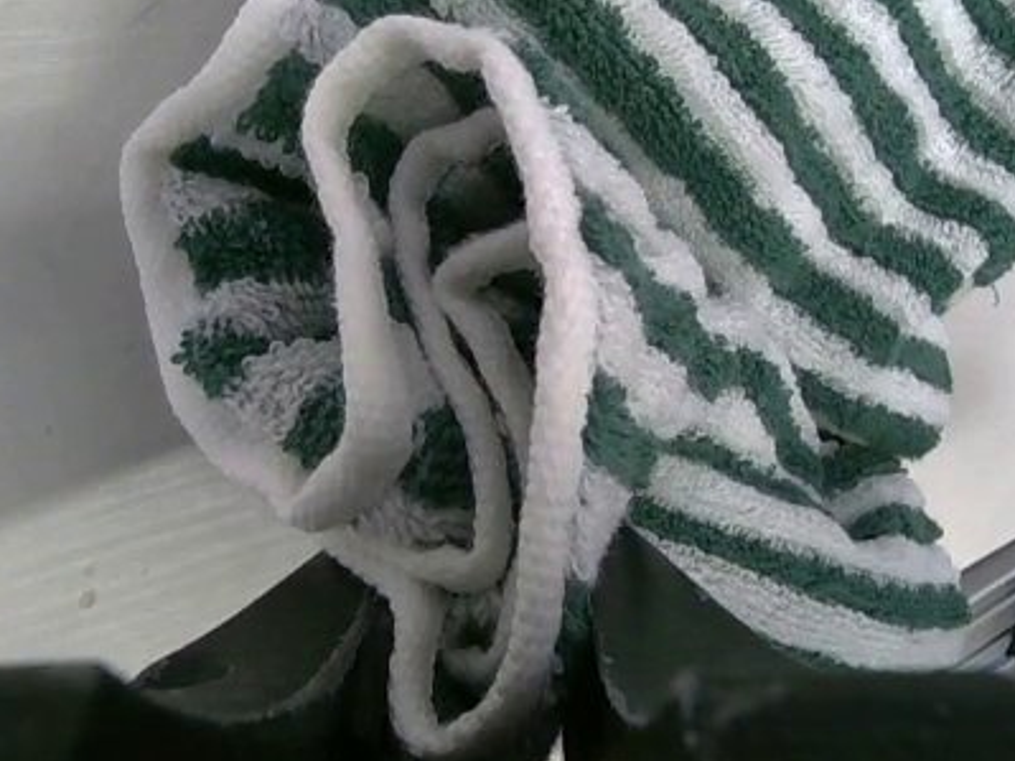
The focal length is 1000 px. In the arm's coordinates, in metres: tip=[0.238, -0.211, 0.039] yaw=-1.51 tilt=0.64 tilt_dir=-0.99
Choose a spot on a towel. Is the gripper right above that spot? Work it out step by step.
Towel: at (662, 54)
Going straight down, the gripper lands at: (421, 359)
Gap right in the image ≈ 0.028 m
Gap up in the image ≈ 0.055 m
Image right, in the arm's axes = (cos(yaw), sin(yaw)) = (cos(-1.51), sin(-1.51)) = (0.061, -0.998)
Image up, in the arm's axes = (-sin(yaw), cos(yaw)) = (0.998, 0.061)
Move = gap right * image right + gap up * image up = 0.028 * (0.061, -0.998) + 0.055 * (0.998, 0.061) = (0.057, -0.025) m
Goal = tip + move = (0.238, -0.211) + (0.057, -0.025) = (0.295, -0.236) m
Distance to move = sqrt(0.057^2 + (-0.025)^2) = 0.062 m
Lined up (within 0.02 m)? 0.062 >= 0.02, so no
